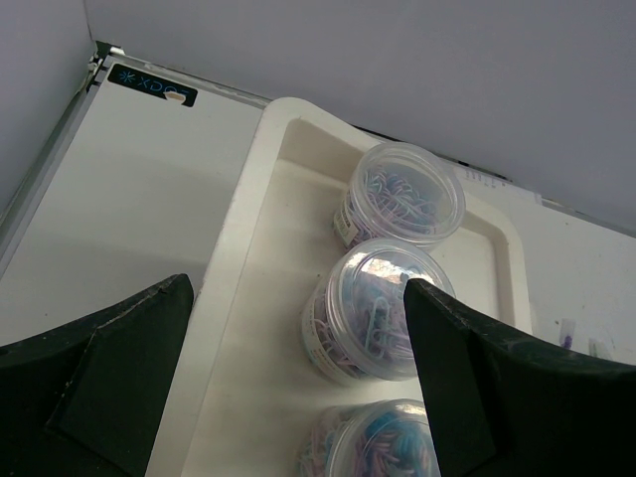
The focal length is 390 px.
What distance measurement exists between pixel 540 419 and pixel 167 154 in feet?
1.63

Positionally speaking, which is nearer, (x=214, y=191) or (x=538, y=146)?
(x=214, y=191)

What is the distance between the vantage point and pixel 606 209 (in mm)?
755

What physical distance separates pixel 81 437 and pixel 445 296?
10.0 cm

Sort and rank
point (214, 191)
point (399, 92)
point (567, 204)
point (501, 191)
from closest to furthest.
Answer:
point (214, 191), point (399, 92), point (501, 191), point (567, 204)

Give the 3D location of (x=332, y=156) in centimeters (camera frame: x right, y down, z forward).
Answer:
(1.3, -5.0, 23.0)

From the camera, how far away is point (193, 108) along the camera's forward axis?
529 millimetres

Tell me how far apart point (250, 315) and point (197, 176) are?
340mm

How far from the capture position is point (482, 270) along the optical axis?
0.26m

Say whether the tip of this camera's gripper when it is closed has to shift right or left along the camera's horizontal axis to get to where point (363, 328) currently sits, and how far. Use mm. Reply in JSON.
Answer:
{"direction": "right", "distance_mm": 26}

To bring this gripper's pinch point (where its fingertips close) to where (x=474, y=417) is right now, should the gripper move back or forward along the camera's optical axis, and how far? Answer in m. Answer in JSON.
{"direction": "back", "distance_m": 0.063}

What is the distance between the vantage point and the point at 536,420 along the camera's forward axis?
0.06 metres

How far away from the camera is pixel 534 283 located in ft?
1.99

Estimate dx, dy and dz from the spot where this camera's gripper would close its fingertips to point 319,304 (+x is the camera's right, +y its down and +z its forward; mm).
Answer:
(9, 10, 20)

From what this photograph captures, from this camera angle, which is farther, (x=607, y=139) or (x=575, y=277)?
(x=575, y=277)

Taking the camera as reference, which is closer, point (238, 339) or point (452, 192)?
point (238, 339)

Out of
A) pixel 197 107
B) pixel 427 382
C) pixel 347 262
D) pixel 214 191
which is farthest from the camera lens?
pixel 197 107

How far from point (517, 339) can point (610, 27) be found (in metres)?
0.55

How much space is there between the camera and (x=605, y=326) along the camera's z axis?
2.041 ft

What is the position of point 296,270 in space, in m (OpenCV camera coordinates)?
(-0.007, 0.015, 0.210)

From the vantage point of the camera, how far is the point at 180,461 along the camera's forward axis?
0.13m

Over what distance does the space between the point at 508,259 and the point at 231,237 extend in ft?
0.61

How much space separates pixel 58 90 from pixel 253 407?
495mm

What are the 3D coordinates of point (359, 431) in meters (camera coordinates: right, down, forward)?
(0.018, 0.071, 0.144)

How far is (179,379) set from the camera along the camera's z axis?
141mm

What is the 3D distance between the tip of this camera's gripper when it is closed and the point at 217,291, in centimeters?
3.4

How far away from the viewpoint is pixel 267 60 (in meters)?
0.54
